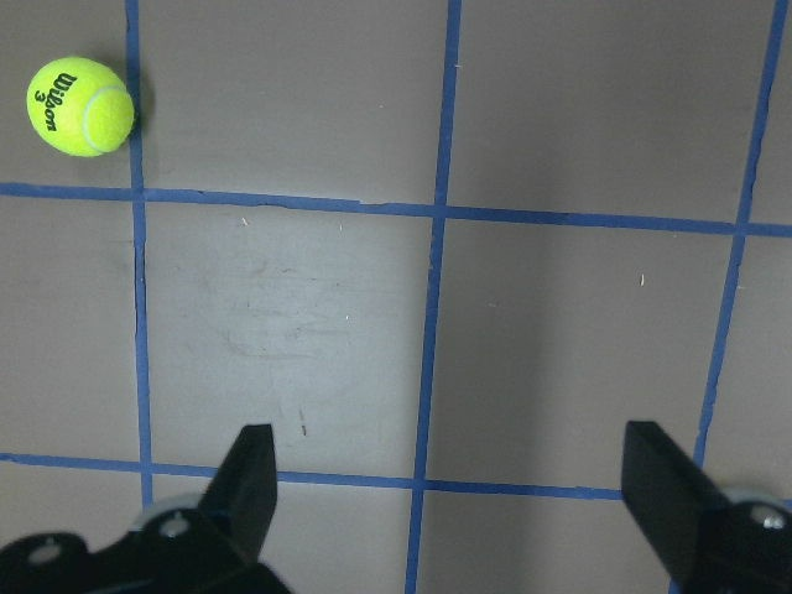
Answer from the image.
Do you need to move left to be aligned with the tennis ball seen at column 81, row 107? Yes
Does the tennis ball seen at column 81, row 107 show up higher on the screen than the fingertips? Yes
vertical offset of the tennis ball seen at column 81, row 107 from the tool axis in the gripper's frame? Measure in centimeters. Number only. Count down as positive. -11.4
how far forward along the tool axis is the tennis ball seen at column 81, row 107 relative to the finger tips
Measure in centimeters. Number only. 24.7
